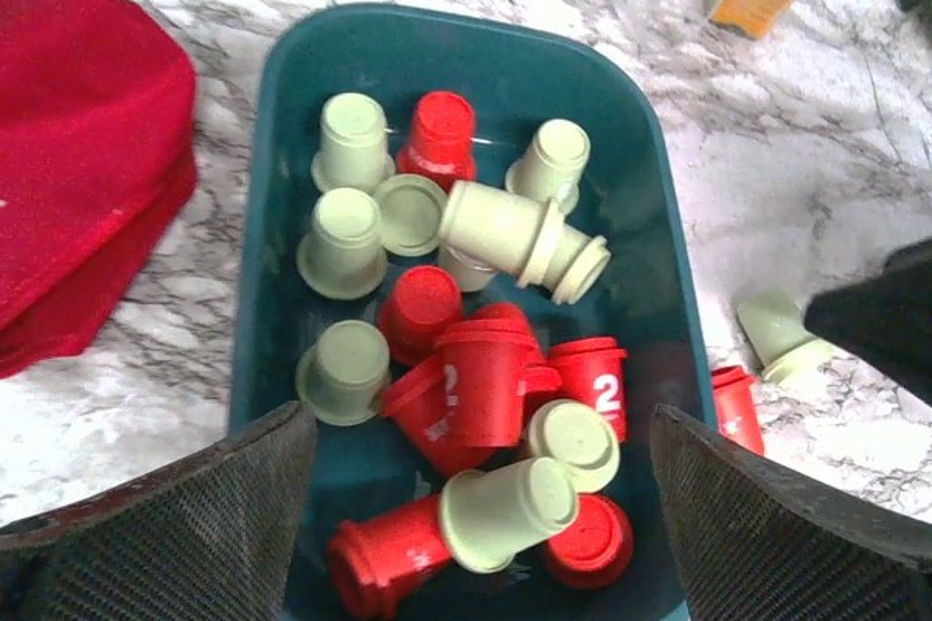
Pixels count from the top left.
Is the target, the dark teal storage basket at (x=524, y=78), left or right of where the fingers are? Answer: Right.
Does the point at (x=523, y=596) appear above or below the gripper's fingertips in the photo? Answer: Below.
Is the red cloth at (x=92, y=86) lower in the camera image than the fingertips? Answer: No.
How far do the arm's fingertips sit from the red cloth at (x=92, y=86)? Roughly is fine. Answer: 21 cm.
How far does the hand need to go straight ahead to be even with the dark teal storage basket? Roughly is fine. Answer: 19 cm.
